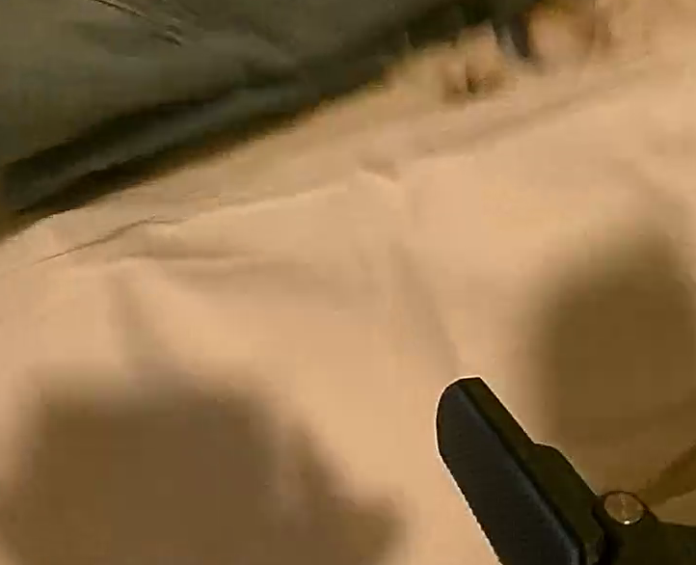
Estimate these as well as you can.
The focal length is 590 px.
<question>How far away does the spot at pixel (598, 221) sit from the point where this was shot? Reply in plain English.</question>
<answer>The spot at pixel (598, 221) has a depth from the camera of 277 millimeters.</answer>
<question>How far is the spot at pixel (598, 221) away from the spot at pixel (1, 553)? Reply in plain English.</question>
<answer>From the spot at pixel (598, 221) to the spot at pixel (1, 553) it is 364 millimeters.</answer>
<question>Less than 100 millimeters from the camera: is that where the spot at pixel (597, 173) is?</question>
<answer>no</answer>
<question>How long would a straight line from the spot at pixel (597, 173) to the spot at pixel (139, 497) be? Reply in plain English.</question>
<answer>The actual distance between the spot at pixel (597, 173) and the spot at pixel (139, 497) is close to 279 millimeters.</answer>
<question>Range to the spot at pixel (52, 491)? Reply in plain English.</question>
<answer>From the viewpoint of this photo, the spot at pixel (52, 491) is 275 millimeters away.</answer>
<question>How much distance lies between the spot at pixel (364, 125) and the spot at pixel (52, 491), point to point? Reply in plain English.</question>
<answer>The real-world distance between the spot at pixel (364, 125) and the spot at pixel (52, 491) is approximately 249 millimeters.</answer>
